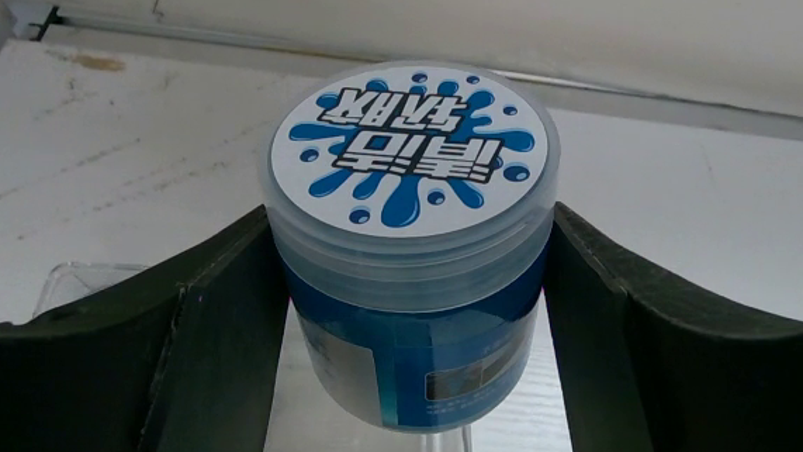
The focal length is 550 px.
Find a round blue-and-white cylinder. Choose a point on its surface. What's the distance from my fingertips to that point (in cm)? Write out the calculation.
Where the fingertips would meet: at (419, 211), depth ~ 14.9 cm
Round blue-and-white cylinder: at (409, 228), depth ~ 9.1 cm
Ahead = object depth - fingertip depth = 9.1 - 14.9 = -5.8 cm
Right of the fingertips ~ 0.1 cm
Down from the fingertips ~ -0.3 cm
Distance = sqrt(ahead**2 + right**2 + down**2) = sqrt((-5.8)**2 + 0.1**2 + (-0.3)**2) = 5.8 cm
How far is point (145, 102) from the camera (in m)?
0.318
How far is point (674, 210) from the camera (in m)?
0.324
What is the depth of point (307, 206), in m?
0.097
